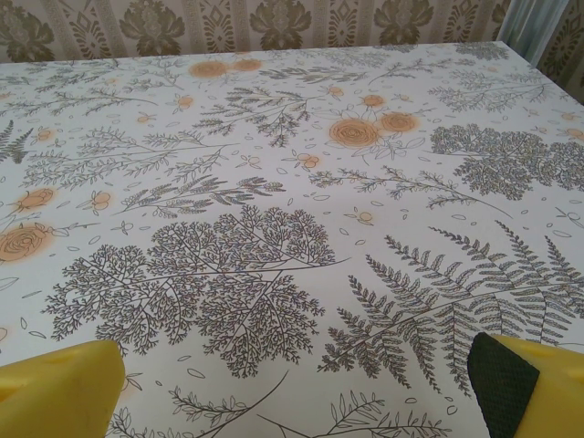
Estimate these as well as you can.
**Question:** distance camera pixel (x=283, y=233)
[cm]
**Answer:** 21.8 cm

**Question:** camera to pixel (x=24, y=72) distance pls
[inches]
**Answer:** 14.5 in

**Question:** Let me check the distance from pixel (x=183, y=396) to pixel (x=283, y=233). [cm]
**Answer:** 10.2 cm

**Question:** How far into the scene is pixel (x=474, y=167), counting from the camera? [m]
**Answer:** 0.261 m

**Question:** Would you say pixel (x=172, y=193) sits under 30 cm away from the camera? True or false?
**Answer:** True

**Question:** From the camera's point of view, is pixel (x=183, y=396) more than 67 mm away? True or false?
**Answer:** True

